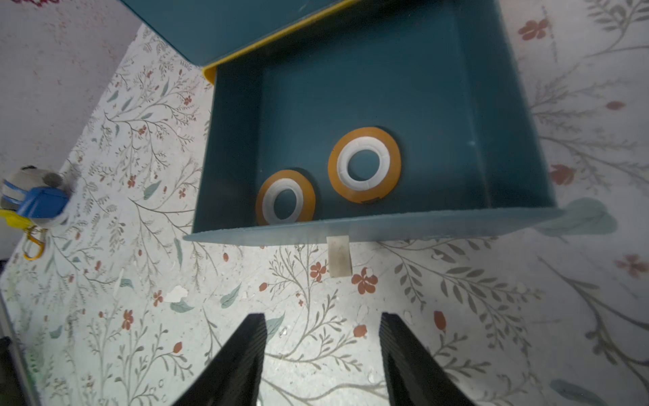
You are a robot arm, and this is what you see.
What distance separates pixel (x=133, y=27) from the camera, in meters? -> Relative to the camera, pixel (x=133, y=27) sits at a depth of 0.504 m.
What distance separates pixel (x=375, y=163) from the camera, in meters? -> Relative to the camera, pixel (x=375, y=163) sits at a depth of 0.178 m.
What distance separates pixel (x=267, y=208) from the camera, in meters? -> Relative to the camera, pixel (x=267, y=208) sits at a depth of 0.200 m.
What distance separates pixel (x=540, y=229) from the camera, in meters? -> Relative to the camera, pixel (x=540, y=229) sits at a depth of 0.129 m.
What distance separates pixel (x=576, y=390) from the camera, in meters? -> Relative to the camera, pixel (x=576, y=390) sits at a depth of 0.108 m.
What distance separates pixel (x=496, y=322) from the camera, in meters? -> Relative to the camera, pixel (x=496, y=322) sits at a depth of 0.126 m.
